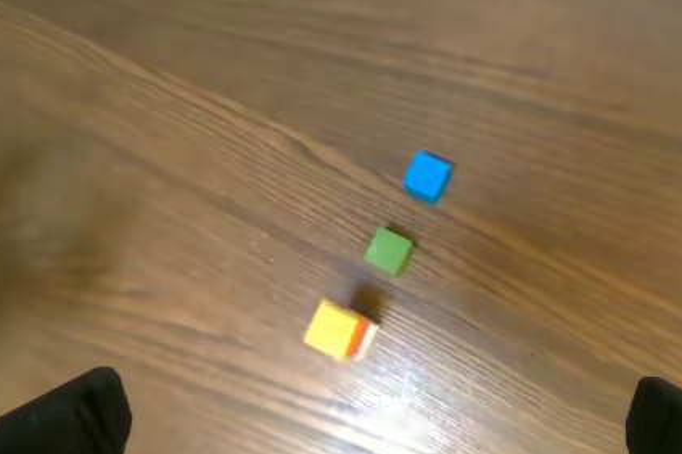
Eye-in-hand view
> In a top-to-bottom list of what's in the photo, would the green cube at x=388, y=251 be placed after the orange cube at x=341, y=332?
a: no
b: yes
a
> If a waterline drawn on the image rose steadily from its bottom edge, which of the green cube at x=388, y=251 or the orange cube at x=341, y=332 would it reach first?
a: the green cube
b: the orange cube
b
